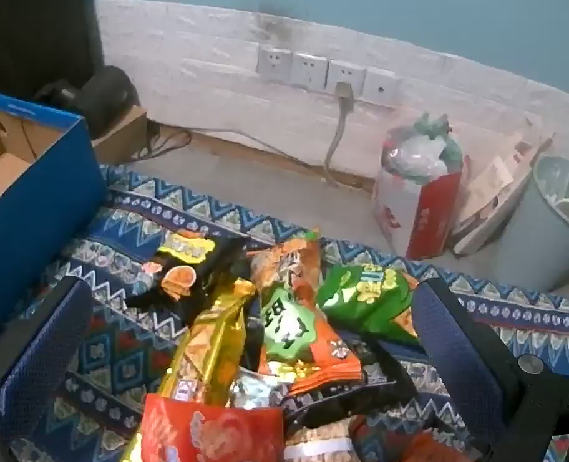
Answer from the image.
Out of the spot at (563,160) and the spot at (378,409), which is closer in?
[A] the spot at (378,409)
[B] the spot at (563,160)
[A] the spot at (378,409)
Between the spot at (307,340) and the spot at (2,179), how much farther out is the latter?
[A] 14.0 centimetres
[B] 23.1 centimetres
[A] 14.0 centimetres
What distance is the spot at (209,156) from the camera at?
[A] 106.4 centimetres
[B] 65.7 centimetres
[A] 106.4 centimetres
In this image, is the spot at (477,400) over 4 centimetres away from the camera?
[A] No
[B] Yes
[B] Yes
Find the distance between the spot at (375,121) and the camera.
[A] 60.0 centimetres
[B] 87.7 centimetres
[B] 87.7 centimetres
